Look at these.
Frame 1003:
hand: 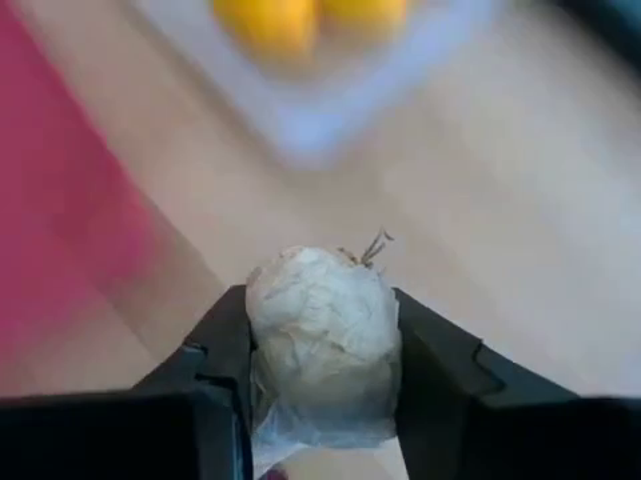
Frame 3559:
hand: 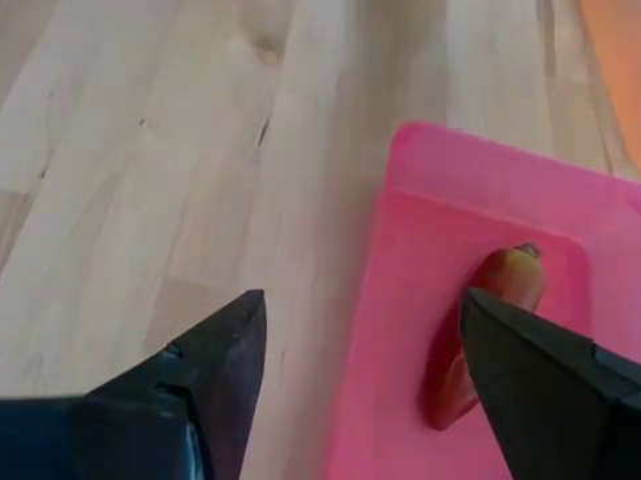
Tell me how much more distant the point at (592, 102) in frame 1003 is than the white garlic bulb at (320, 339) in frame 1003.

17.3 cm.

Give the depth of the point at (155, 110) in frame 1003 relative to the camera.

22.8 cm.

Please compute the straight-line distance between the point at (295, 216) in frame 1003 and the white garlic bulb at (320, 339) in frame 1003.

14.6 cm.

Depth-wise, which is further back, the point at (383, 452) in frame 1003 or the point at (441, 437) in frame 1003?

The point at (383, 452) in frame 1003.

